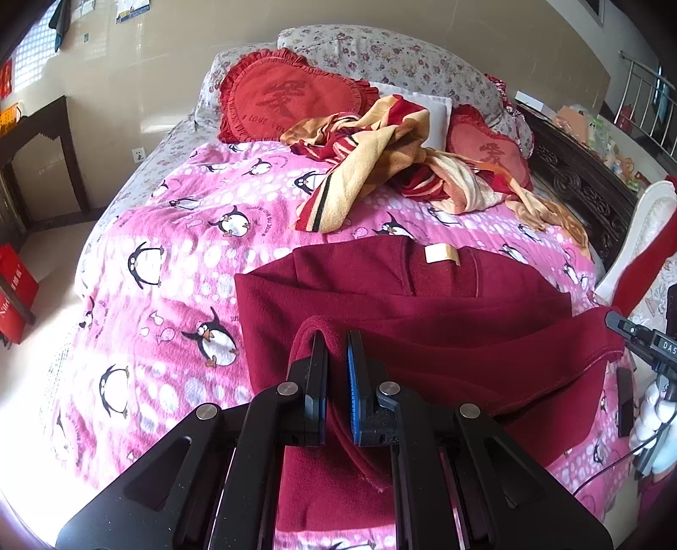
* **pink penguin-print blanket (x, y):** x=178, y=262
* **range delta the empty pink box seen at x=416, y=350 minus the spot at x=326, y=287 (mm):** Empty pink box not found
* **pixel of the floral pillow:** x=381, y=55
* **dark red fleece garment in frame:** Yes
